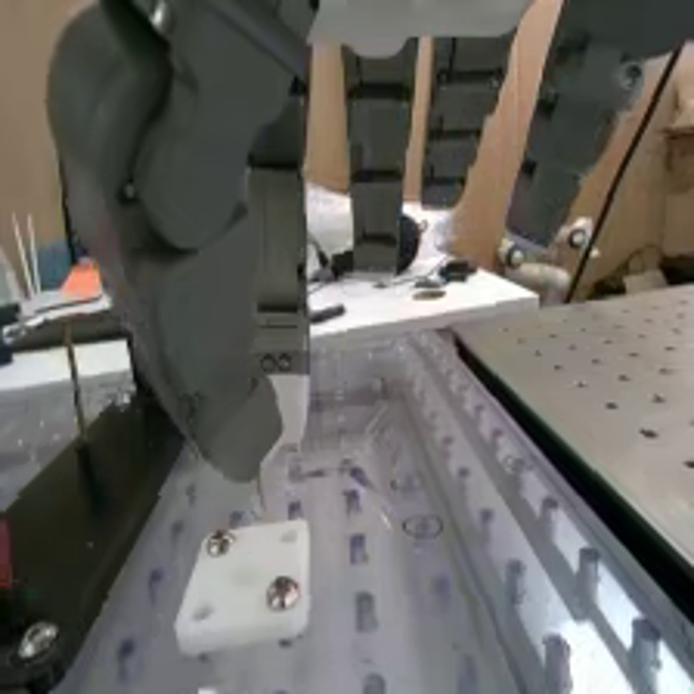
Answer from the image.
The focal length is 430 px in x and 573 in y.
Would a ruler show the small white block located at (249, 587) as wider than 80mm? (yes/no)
No
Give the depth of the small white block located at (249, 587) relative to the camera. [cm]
Approximately 13.4cm
